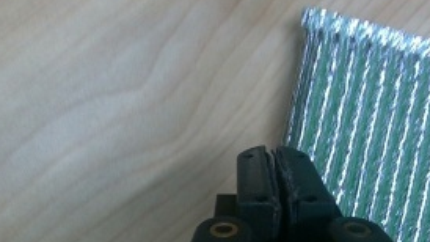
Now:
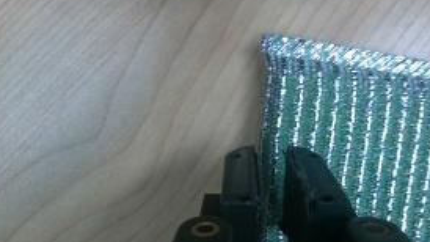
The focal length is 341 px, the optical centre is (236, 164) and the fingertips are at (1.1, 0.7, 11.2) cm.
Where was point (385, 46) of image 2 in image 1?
[422, 29]
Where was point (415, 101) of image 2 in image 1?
out of view
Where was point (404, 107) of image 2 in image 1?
[428, 96]
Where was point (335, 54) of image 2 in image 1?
[370, 31]
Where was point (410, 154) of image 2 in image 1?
out of view
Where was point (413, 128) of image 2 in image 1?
out of view
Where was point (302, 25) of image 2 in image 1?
[345, 2]
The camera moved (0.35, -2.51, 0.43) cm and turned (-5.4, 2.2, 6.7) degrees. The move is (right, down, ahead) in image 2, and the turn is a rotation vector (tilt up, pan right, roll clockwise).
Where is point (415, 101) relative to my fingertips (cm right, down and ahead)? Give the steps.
Same point in image 1: out of view, so can't triangulate
Estimated depth ≈ 11.2 cm
Right of the camera = (x - centre x) × depth / focal length = (415 - 236) × 11.2 / 341 = 5.9 cm
Down from the camera = (y - centre y) × depth / focal length = (101 - 164) × 11.2 / 341 = -2.1 cm
From the fingertips = (right, down, depth) - fingertips = (5.9, -2.1, 11.2) - (1.1, 0.7, 11.2) = (4.8, -2.8, 0.0) cm
Would closing now pinch that exact spot? no
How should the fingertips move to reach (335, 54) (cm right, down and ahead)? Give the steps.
Same point in image 1: (370, 31)
Lens distortion: small
Without the rotation = (370, 31) rotated by (5.4, -2.2, -6.7) degrees = (342, -20)
Shift in y = -20 - 54 = -74 px
Pixels from centre = -20 - 164 = -184 px
Depth = (focal length × move down - pixels from centre × move ahead) / shift = (341 × (-2.51) - (-184) × 0.43) / (-74) = (-855.91 - (-79.12)) / (-74) = -776.79 / (-74) = 10.5 cm
Right of the camera = (x - centre x) × depth / focal length = (335 - 236) × 10.5 / 341 = 3.0 cm
Down from the camera = (y - centre y) × depth / focal length = (54 - 164) × 10.5 / 341 = -3.4 cm
From the fingertips = (right, down, depth) - fingertips = (3.0, -3.4, 10.5) - (1.1, 0.7, 11.2) = (1.9, -4.1, -0.7) cm
Would closing now pinch that exact spot? no
